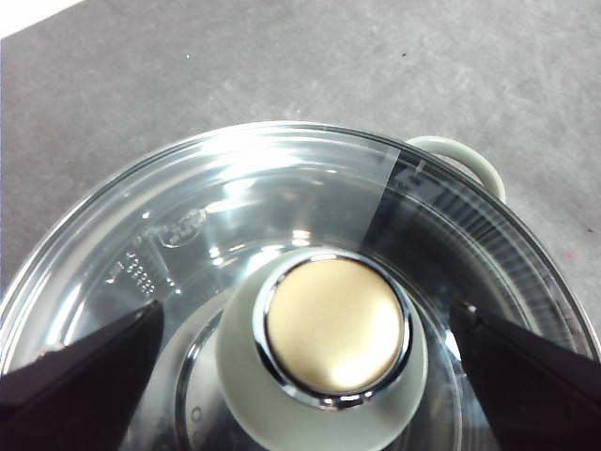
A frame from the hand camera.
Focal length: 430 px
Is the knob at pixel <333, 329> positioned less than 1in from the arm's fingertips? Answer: yes
